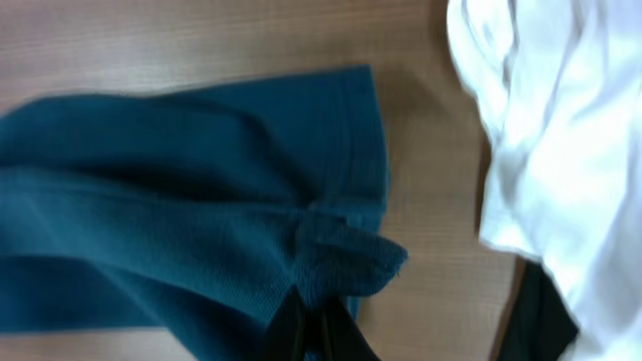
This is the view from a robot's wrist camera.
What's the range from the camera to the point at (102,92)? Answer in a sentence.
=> The camera is 0.259 metres from the point at (102,92).
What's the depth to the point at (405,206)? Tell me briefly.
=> Somewhere near 0.227 metres.
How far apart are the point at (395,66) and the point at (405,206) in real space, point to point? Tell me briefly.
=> approx 0.094 metres
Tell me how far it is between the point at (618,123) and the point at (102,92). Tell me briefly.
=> Looks like 0.346 metres.
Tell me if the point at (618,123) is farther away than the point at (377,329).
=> no
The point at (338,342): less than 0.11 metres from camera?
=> yes
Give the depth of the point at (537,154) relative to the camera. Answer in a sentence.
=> It's about 0.187 metres away.
